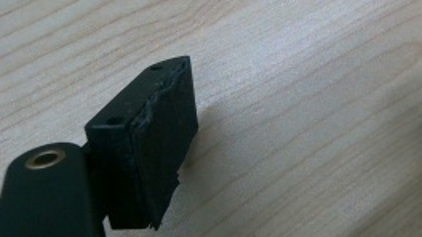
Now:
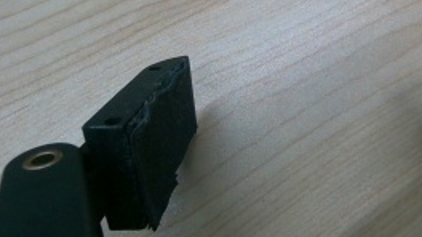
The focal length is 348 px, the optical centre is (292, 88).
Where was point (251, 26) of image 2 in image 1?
[240, 49]
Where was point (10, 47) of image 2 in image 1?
out of view
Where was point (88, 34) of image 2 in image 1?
[71, 60]
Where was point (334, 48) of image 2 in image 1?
[326, 71]
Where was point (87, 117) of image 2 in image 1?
hidden
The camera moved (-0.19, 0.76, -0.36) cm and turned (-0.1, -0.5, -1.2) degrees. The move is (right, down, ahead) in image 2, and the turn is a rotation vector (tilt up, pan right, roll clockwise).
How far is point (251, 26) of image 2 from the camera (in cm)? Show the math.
Same point in image 1: (240, 49)
Lens distortion: small
Without the rotation = (240, 49) rotated by (0.1, 0.5, 1.2) degrees = (244, 47)
Disparity in y = 47 - 26 = 21 px
Pixels from centre = 47 - 88 = -41 px
Depth = (focal length · move down - pixels from centre · move ahead) / disparity = (348 · 0.76 - (-41) · (-0.36)) / 21 = (264.48 - 14.76) / 21 = 249.72 / 21 = 11.9 cm
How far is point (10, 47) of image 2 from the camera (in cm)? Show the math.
Same point in image 1: out of view, so can't triangulate
Estimated depth ≈ 11.3 cm
